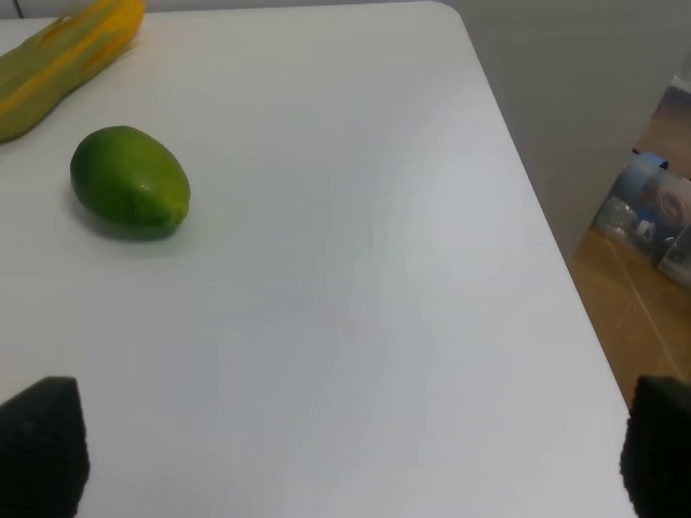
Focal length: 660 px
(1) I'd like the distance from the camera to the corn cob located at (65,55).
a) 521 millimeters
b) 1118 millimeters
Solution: a)
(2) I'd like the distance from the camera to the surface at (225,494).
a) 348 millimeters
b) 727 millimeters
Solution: a)
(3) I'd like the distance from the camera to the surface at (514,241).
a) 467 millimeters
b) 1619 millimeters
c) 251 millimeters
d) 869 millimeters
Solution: a)
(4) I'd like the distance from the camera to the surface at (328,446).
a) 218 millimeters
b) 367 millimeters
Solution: b)
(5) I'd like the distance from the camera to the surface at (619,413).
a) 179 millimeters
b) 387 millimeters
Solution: b)
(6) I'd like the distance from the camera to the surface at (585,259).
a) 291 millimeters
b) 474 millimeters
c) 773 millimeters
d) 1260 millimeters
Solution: d)
